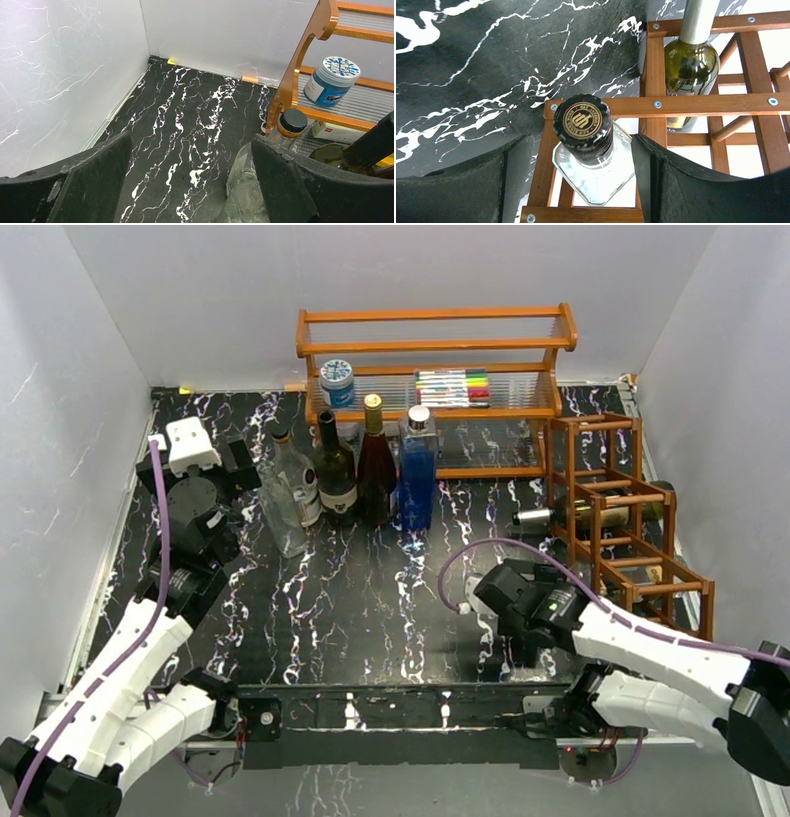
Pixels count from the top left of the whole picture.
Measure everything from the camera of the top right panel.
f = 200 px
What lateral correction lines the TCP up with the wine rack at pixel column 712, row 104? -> Right by 4.8 inches.
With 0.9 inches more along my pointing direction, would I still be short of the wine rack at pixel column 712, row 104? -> Yes.
